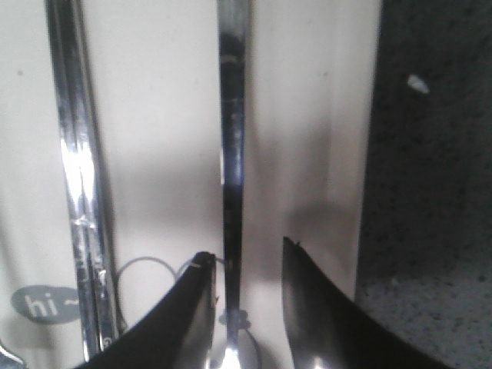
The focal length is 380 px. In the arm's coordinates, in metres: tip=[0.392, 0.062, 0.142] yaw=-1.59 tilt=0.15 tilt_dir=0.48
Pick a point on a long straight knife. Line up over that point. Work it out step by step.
Long straight knife: pixel (64, 13)
Spot straight below the gripper: (256, 253)
Gap right in the image ≈ -0.055 m
Gap up in the image ≈ 0.080 m
Image right, in the arm's axes = (cos(yaw), sin(yaw)) = (cos(-1.59), sin(-1.59)) = (-0.019, -1.000)
Image up, in the arm's axes = (-sin(yaw), cos(yaw)) = (1.000, -0.019)
Move = gap right * image right + gap up * image up = -0.055 * (-0.019, -1.000) + 0.080 * (1.000, -0.019) = (0.081, 0.053) m
Goal = tip + move = (0.392, 0.062) + (0.081, 0.053) = (0.473, 0.115) m
Distance to move = sqrt(0.081^2 + 0.053^2) = 0.097 m
Lined up before moving (within 0.02 m)? 0.097 >= 0.02, so no
